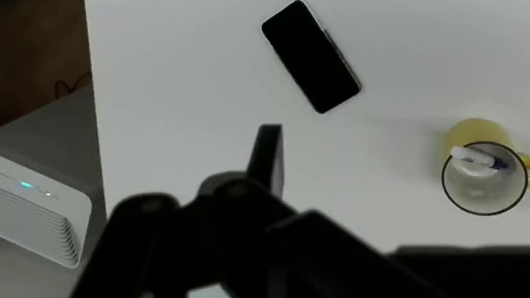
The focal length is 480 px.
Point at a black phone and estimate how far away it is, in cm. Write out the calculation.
Pixel: (314, 63)
Endpoints: (280, 11), (341, 102)
Size in pixels = √((341 - 280)² + (102 - 11)²) = 110 px
Physical size ≈ 14.6 cm
Depth = focal length × physical size / size in pixels = 480 × 14.6 / 110 = 63.7 cm
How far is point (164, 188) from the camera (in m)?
0.77
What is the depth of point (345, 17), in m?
0.63
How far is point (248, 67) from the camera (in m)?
0.68
